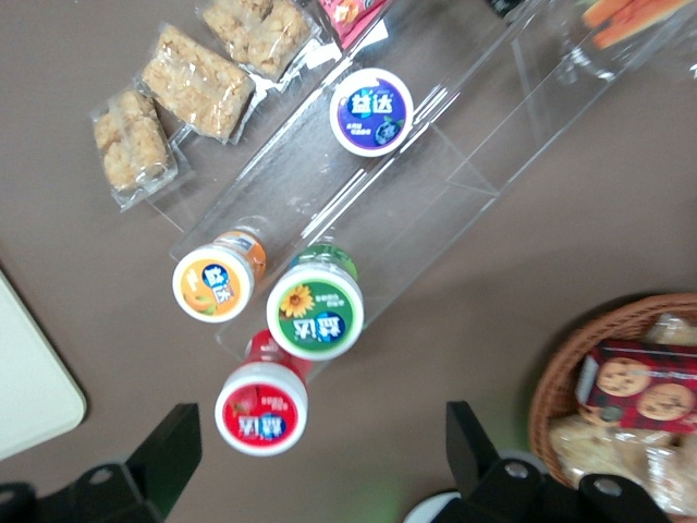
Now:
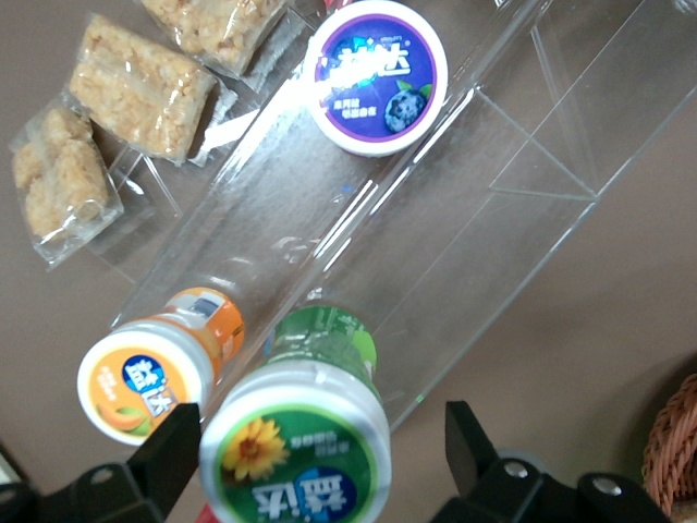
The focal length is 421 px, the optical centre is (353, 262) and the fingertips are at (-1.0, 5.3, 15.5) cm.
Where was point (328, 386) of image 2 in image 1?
[336, 273]
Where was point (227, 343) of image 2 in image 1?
[257, 269]
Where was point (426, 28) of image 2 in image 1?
[403, 88]
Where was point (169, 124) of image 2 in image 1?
[220, 114]
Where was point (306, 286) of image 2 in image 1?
[319, 230]
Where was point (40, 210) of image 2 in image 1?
[117, 167]
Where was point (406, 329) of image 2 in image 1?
[377, 265]
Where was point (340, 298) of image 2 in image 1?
[338, 241]
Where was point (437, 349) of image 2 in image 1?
[395, 278]
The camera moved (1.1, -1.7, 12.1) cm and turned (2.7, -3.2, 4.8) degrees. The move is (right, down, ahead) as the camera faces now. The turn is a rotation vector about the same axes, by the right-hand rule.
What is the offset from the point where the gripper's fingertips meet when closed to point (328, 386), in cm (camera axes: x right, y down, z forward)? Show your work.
Same point in image 1: (336, 273)
Lens distortion: small
Without the rotation = (336, 273) rotated by (-2.7, 3.2, -4.8) degrees = (361, 293)
Parallax in y = 293 - 386 = -93 px
Pixels from centre = 293 - 262 = 31 px
Depth = (focal length · move down - pixels from centre · move ahead) / parallax = (421 · (-1.7) - 31 · 12.1) / (-93) = (-715.7 - 375.1) / (-93) = -1090.8 / (-93) = 11.7 cm
Right of the camera = (x - centre x) · depth / focal length = (328 - 353) · 11.7 / 421 = -0.7 cm
Down from the camera = (y - centre y) · depth / focal length = (386 - 262) · 11.7 / 421 = 3.4 cm
Offset = (right, down, depth) - fingertips = (-0.7, 3.4, 11.7) - (-1.0, 5.3, 15.5) = (0.3, -1.9, -3.8) cm
Between the fingers? no
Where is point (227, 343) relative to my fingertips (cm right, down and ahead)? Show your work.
Same point in image 1: (257, 269)
Lens distortion: small
Without the rotation = (257, 269) rotated by (-2.7, 3.2, -4.8) degrees = (283, 296)
Parallax in x = 283 - 227 = 56 px
Pixels from centre = 283 - 353 = -70 px
Depth = (focal length · move right - pixels from centre · move ahead) / parallax = (421 · 1.1 - (-70) · 12.1) / 56 = (463.1 - (-847)) / 56 = 1310.1 / 56 = 23.4 cm
Right of the camera = (x - centre x) · depth / focal length = (227 - 353) · 23.4 / 421 = -7.0 cm
Down from the camera = (y - centre y) · depth / focal length = (343 - 262) · 23.4 / 421 = 4.5 cm
Offset = (right, down, depth) - fingertips = (-7.0, 4.5, 23.4) - (-1.0, 5.3, 15.5) = (-6.0, -0.8, 7.9) cm
Between the fingers? no
